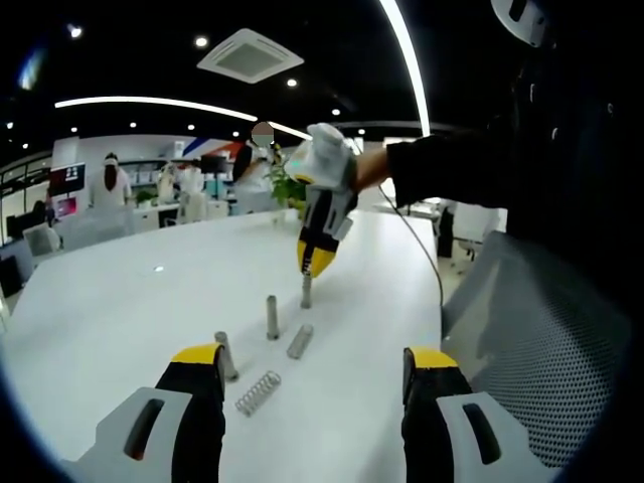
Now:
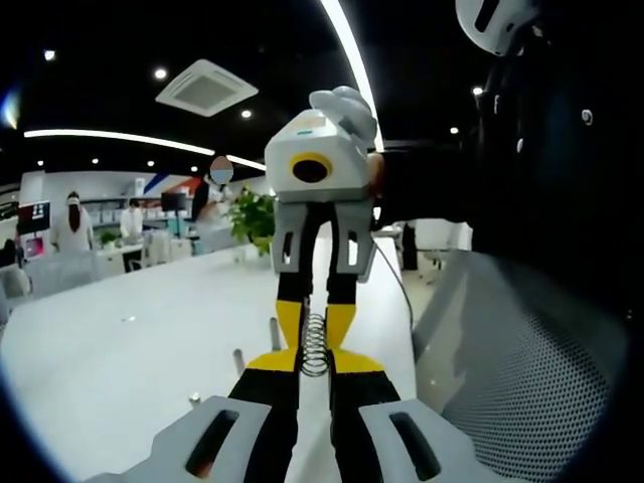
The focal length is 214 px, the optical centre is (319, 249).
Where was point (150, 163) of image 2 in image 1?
[190, 127]
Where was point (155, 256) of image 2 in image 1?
[191, 215]
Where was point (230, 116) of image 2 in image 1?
[275, 83]
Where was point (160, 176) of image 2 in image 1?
[200, 140]
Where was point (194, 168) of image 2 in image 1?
[236, 133]
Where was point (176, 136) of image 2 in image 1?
[218, 101]
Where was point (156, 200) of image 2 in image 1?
[195, 162]
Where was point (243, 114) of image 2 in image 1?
[288, 82]
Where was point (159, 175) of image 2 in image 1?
[199, 139]
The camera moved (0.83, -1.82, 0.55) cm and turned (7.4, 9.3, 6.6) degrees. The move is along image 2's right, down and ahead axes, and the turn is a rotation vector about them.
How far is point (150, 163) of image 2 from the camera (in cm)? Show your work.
Same point in image 1: (190, 127)
Lens distortion: too large to triangulate
Depth by eye ≈ 347.9 cm
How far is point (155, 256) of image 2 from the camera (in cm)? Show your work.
Same point in image 1: (191, 215)
Lens distortion: too large to triangulate
Depth by eye ≈ 255.4 cm
